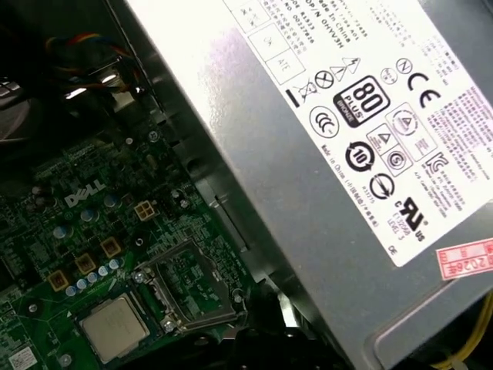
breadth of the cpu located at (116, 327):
3.3 centimetres
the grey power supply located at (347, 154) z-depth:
6.8 centimetres
